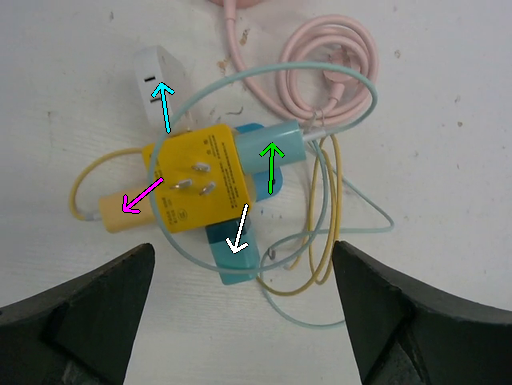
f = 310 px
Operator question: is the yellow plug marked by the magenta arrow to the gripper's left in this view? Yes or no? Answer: Yes
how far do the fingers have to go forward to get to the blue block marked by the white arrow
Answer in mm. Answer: The blue block marked by the white arrow: 30 mm.
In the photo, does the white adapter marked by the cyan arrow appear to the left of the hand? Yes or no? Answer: Yes
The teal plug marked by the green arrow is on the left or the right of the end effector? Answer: I'd say right.
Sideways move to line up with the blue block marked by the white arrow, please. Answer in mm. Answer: My estimate is 10 mm to the left.
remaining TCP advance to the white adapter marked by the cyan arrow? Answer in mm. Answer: Approx. 94 mm.
